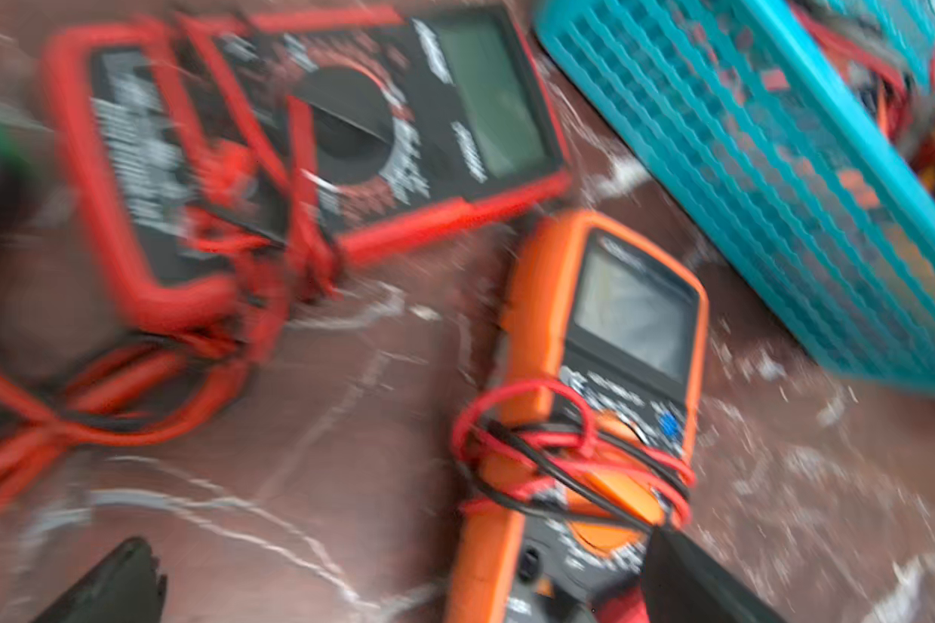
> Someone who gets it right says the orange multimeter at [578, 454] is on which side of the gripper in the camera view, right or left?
right
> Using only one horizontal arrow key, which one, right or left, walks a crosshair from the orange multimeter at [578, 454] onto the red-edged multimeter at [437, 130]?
left
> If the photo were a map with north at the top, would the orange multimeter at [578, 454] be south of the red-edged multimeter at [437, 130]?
yes
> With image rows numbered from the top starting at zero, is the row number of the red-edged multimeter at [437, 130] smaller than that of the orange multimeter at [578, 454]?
yes
